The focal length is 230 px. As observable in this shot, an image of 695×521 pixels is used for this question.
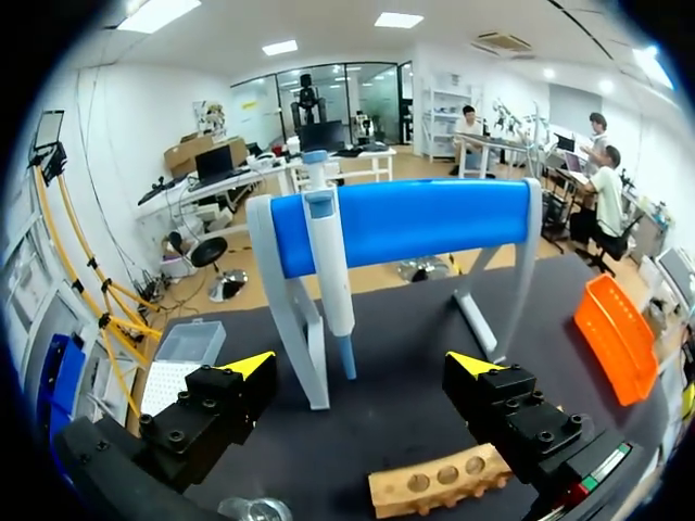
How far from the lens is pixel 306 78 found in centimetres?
206.1

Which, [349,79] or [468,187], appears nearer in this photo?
[468,187]

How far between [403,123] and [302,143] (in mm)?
4237

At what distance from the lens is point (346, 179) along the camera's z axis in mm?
3246

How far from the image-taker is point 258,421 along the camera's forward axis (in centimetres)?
26.7

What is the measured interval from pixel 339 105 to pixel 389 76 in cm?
143.7

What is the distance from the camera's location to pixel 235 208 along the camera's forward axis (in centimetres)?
275.0

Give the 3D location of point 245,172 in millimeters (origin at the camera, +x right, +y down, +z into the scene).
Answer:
(-847, -749, 1463)

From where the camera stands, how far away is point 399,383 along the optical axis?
311 mm

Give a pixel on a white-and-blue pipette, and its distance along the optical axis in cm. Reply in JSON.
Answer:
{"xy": [327, 261], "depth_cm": 16.3}

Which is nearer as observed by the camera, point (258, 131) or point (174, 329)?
point (174, 329)

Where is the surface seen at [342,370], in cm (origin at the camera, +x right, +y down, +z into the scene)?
(-2.6, 15.3, 33.4)

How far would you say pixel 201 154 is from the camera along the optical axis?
1.40 m

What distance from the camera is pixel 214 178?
1464mm

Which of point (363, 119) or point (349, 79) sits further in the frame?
point (349, 79)

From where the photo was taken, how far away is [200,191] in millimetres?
1351

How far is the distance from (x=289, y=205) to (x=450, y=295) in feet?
1.19

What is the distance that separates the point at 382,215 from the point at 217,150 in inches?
76.17
